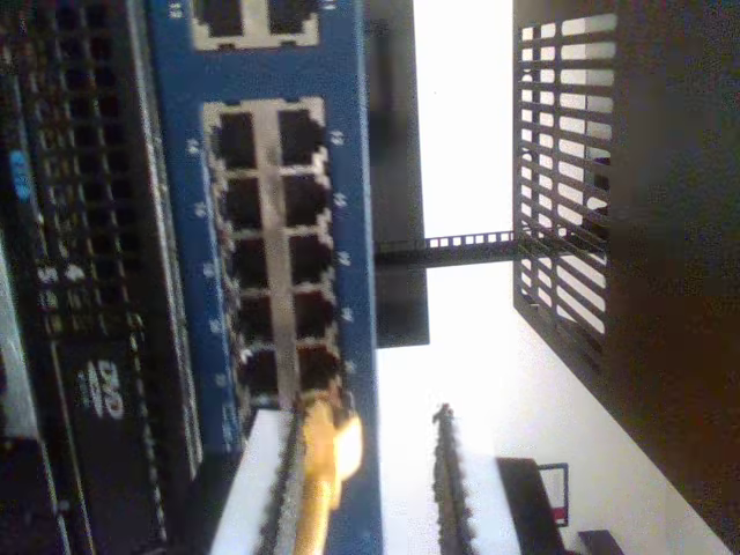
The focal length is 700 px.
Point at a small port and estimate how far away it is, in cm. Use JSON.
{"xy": [309, 253], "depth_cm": 16.5}
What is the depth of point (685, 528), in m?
3.16
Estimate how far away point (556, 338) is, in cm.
51.4
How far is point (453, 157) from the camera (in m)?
2.89
